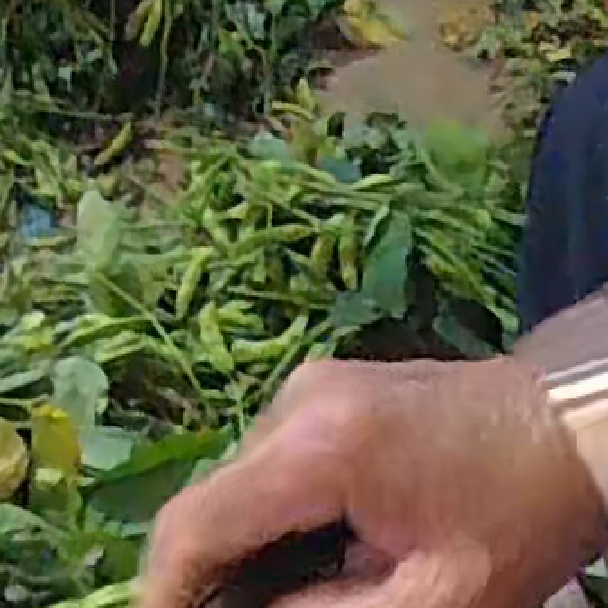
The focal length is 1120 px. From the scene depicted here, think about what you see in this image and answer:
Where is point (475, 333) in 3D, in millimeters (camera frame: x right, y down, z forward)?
(130, 22, 850)

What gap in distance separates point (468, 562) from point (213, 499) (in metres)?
0.06

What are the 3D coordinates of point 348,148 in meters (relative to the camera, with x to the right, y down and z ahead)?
(0.037, -0.131, 0.932)

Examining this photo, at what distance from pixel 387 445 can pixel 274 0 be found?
1030 mm

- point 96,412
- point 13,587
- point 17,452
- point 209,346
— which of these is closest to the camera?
point 13,587

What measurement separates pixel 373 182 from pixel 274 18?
1.390 feet

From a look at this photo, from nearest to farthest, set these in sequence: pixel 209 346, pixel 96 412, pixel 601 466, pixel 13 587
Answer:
1. pixel 601 466
2. pixel 13 587
3. pixel 96 412
4. pixel 209 346

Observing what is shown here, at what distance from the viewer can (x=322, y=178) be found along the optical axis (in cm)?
86.5

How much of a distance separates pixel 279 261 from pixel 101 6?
42.8 centimetres

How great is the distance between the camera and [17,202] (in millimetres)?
1077

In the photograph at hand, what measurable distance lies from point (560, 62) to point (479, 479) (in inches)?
44.14

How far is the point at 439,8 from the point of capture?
140.2 cm

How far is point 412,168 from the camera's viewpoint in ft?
3.04

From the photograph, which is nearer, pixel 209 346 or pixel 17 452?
pixel 17 452

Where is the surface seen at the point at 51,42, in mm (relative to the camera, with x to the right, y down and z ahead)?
(-257, -266, 1124)

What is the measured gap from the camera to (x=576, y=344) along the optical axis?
293 mm

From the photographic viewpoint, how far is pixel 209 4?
1.19 metres

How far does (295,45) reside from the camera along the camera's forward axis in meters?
1.25

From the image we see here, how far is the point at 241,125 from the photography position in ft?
4.00

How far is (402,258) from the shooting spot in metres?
0.83

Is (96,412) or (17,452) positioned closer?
(17,452)

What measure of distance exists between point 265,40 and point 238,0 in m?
0.05
